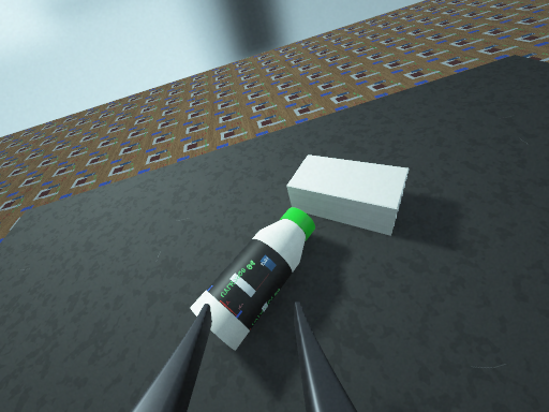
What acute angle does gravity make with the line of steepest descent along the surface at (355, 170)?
90°
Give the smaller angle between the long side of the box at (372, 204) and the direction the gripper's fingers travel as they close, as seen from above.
31°
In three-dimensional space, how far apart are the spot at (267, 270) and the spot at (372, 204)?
100 mm
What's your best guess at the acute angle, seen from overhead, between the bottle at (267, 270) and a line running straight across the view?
51°
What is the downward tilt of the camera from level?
45°
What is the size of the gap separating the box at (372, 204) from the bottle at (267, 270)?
22 mm
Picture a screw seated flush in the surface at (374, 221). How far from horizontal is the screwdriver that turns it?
0°
